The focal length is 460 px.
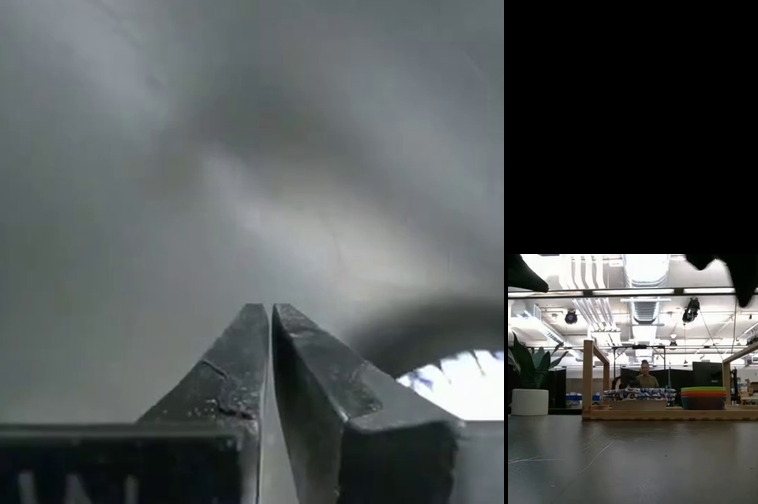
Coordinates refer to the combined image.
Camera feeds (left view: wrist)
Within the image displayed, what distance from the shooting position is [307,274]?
10.44 inches

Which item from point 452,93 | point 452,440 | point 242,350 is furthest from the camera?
point 452,93

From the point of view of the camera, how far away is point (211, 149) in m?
0.249

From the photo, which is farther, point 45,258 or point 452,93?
point 45,258

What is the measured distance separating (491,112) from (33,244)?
260 millimetres

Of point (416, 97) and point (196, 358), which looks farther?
point (196, 358)

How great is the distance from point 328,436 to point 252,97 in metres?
0.204

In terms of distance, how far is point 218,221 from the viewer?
260mm

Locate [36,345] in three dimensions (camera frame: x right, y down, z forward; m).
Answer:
(-0.139, 0.060, 0.293)

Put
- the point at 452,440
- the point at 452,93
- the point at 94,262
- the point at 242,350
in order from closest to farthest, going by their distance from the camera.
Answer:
the point at 452,440 → the point at 242,350 → the point at 452,93 → the point at 94,262

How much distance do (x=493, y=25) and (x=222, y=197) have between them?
154 mm

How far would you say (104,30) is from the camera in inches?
9.26

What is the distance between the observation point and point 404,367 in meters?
0.278

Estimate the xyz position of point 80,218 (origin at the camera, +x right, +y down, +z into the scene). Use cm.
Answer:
(-10.0, -1.9, 26.6)

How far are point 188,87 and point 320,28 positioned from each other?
0.235 feet

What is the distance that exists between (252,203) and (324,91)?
6.9 cm

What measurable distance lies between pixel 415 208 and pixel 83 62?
0.627ft

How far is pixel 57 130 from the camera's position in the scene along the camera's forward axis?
0.826ft

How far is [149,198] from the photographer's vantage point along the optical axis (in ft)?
0.851

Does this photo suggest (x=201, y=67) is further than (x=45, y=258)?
No

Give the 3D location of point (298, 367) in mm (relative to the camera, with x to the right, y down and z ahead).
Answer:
(8, 19, 78)

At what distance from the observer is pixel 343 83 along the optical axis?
23.5 cm

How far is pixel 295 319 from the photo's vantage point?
0.096 metres
